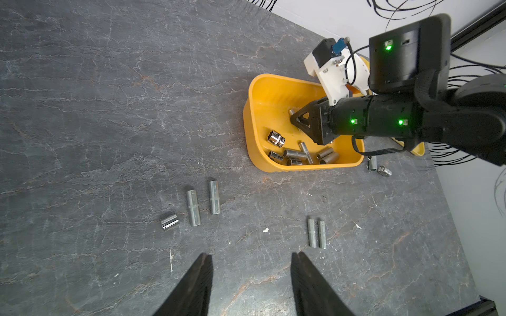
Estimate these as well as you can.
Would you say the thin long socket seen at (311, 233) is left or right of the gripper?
right

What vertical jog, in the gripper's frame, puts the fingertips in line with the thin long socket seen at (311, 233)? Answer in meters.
down 0.169

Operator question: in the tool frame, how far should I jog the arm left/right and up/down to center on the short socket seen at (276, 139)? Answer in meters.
right 0.050, down 0.035

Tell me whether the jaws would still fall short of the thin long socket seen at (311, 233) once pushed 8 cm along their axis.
yes

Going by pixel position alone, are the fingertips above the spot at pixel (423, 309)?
yes

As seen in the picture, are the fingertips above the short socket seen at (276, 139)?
no

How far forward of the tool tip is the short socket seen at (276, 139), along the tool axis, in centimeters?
26.0

